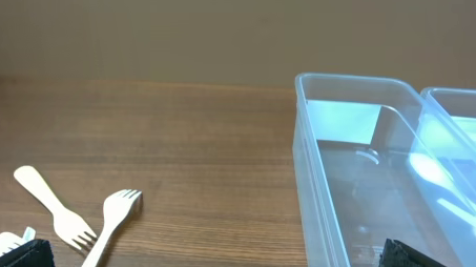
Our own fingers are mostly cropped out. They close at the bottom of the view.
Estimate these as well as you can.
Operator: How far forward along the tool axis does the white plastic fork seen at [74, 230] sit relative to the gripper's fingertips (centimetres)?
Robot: Roughly 17.0 centimetres.
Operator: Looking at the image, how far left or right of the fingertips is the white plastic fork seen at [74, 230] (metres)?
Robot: Left: 0.132 metres.
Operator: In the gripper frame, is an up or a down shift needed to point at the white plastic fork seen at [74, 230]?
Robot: Down.
